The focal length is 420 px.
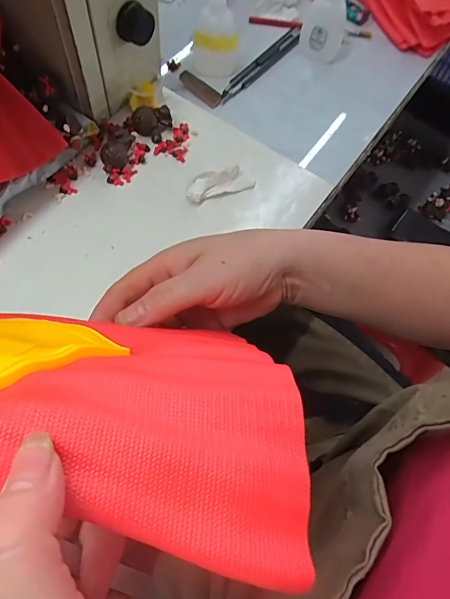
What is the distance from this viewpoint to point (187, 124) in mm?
418

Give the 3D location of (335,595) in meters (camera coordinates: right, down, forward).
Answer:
(0.042, 0.114, 0.169)

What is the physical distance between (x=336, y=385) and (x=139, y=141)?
1.119 feet

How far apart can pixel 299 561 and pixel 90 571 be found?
7.7cm

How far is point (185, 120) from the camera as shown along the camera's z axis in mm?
420

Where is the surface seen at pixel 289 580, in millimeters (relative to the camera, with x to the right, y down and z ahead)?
(21, 91, 141)

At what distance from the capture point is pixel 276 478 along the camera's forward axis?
15.7 cm

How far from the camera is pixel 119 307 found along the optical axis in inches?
11.12

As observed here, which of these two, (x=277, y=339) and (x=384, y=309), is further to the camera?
(x=277, y=339)

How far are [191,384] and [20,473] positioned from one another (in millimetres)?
70

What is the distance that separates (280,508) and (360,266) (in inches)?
7.66

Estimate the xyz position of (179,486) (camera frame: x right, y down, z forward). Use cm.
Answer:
(-1.6, 6.5, 14.9)

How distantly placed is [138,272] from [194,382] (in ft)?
0.411

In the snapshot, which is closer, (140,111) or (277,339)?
(140,111)

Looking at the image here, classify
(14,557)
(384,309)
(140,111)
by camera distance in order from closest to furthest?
1. (14,557)
2. (384,309)
3. (140,111)

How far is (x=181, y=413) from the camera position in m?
0.164

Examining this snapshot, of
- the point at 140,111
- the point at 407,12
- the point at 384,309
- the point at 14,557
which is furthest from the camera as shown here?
the point at 407,12

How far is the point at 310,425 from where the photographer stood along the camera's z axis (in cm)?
48.1

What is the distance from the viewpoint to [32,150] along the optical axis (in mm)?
363

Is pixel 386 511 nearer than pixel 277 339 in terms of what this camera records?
Yes

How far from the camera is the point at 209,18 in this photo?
40.7cm

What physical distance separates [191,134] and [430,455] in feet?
1.122

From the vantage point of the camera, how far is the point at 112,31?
1.155ft
